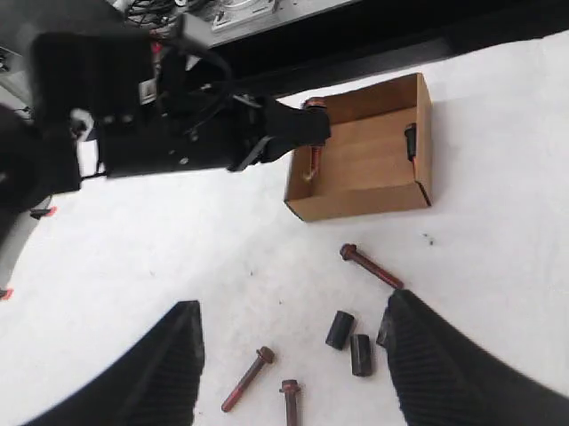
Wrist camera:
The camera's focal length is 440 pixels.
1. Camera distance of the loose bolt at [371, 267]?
17.3 in
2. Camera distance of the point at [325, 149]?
22.5 in
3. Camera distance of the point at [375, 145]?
21.1 in
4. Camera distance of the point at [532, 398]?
2.8 in
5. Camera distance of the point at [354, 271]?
18.1 in
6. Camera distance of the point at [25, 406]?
22.7 in
